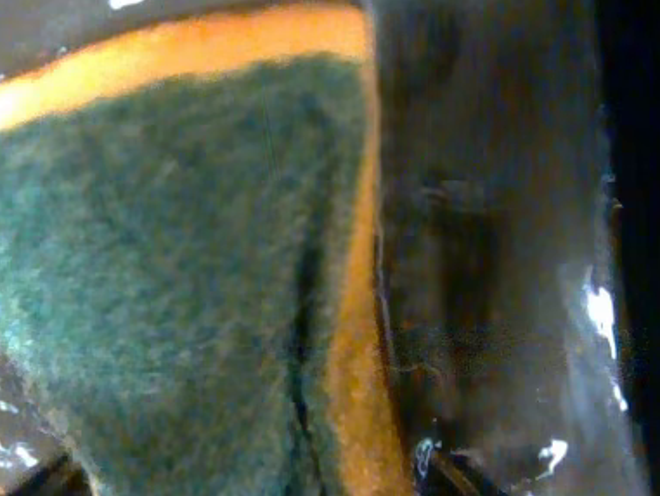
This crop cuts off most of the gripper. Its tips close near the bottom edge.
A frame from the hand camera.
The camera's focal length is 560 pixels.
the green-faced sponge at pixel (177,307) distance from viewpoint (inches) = 3
